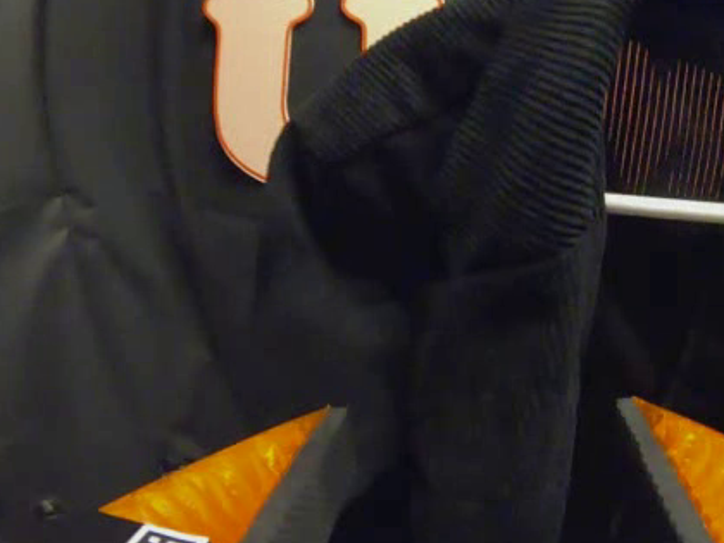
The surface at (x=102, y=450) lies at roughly 80.9 cm from the camera.
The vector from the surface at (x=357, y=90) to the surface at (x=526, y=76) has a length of 8.3 cm.
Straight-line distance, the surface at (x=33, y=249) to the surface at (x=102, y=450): 38.3 cm.
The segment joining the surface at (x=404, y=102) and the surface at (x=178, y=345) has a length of 81.1 cm.
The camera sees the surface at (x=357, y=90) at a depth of 20.9 cm.
